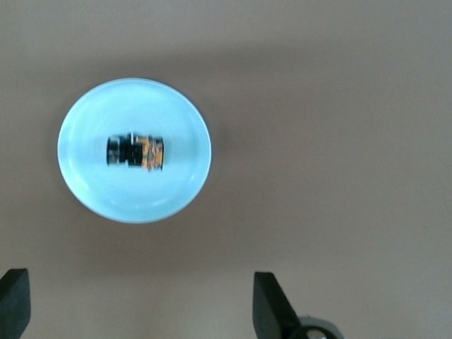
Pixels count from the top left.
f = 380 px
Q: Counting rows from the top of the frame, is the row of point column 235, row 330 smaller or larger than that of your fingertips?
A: Larger.
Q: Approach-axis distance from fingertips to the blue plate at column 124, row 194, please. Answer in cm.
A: 33.1 cm.
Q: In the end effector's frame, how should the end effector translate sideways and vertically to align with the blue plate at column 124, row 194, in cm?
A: Left: 4.5 cm, down: 4.7 cm.
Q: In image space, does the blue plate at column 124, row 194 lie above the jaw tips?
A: Yes.
